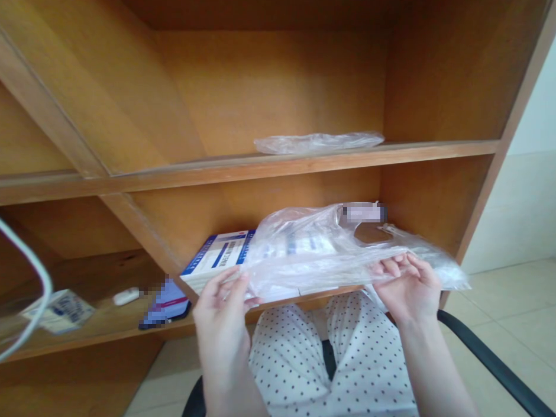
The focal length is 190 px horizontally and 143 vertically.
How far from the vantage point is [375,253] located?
0.236 meters

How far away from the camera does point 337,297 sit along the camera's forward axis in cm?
56.8

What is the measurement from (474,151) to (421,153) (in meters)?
0.088

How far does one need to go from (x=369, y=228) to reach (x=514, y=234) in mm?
1101

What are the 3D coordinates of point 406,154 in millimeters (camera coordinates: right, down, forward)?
(174, -99, 235)

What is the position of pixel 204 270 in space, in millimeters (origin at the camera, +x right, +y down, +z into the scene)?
(-110, 127, 326)

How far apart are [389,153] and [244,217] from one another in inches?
20.83

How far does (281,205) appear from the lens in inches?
25.81

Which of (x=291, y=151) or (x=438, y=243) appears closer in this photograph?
(x=291, y=151)

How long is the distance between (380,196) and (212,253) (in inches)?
22.56

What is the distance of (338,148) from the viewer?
321 mm

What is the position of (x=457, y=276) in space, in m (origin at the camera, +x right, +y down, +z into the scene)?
(0.359, 0.182, 0.319)

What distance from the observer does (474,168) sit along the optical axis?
27.0 cm

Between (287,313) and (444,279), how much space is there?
43.5 centimetres

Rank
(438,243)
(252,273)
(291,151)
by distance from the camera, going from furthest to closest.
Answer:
(438,243), (291,151), (252,273)

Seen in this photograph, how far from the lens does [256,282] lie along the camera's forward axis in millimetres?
260

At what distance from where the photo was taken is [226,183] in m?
0.614

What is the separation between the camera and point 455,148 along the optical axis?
0.229 metres

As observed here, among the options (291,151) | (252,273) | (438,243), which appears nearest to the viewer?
(252,273)

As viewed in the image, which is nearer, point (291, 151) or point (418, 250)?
point (291, 151)

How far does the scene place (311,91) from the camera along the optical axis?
1.662 ft

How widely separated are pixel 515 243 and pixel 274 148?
156.8 centimetres
